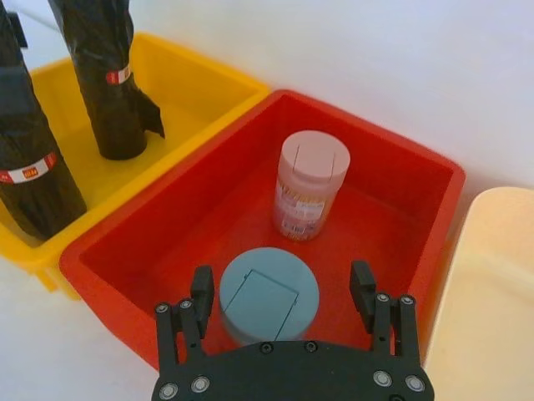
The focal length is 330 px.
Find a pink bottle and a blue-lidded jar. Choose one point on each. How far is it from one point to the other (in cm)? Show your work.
Pink bottle: pixel (309, 184), depth ~ 22.4 cm
Blue-lidded jar: pixel (268, 305), depth ~ 15.6 cm
Offset across the image ~ 6.7 cm
Depth offset = 22.4 - 15.6 = 6.8 cm
Straight-line distance = sqrt(offset across the image**2 + depth offset**2) = sqrt(6.7**2 + 6.8**2) = 9.5 cm
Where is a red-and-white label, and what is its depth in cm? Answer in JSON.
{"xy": [28, 173], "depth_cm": 20.5}
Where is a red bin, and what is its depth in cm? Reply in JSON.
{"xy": [168, 217], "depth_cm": 23.5}
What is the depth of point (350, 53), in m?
0.276
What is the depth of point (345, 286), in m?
0.261
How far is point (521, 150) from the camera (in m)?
0.246
